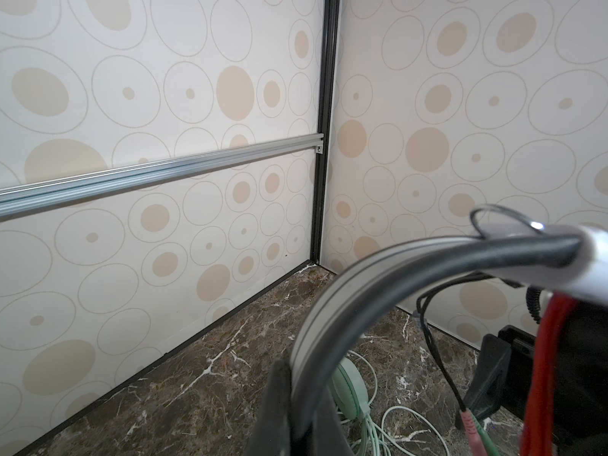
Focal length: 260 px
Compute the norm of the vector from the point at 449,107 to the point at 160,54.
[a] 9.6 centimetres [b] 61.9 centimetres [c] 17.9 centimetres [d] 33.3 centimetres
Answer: [b]
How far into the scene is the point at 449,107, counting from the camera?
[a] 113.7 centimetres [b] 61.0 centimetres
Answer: [b]
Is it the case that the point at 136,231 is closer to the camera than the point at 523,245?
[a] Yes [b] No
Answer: [b]
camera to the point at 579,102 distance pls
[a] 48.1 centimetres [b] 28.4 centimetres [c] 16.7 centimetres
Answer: [a]
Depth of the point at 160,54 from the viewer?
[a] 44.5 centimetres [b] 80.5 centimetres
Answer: [a]
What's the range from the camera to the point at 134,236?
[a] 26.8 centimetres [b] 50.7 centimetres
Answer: [b]
